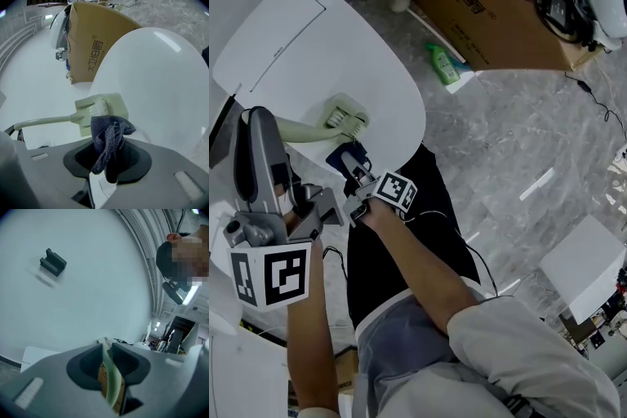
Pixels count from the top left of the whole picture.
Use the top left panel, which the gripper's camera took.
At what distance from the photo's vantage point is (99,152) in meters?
0.07

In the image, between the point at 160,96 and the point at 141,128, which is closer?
the point at 160,96

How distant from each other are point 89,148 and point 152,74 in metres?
0.15

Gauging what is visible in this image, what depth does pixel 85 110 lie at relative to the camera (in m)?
0.16

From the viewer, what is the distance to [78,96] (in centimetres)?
74.8

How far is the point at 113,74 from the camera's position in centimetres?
17.1

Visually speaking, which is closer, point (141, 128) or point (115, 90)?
point (141, 128)

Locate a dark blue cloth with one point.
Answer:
(109, 136)

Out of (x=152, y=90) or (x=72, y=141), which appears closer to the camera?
(x=152, y=90)

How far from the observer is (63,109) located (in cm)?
63.7

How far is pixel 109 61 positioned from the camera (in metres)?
0.18

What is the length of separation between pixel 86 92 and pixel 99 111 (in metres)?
0.74

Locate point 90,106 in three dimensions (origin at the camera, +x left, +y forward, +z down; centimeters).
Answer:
(3.5, 15.5, 0.6)

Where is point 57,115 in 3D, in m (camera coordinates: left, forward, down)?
(0.523, 0.593, 0.126)

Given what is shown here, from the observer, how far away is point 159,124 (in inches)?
3.10

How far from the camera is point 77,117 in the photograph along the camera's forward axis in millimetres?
147

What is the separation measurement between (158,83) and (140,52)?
0.07m

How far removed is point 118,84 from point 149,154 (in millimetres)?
158
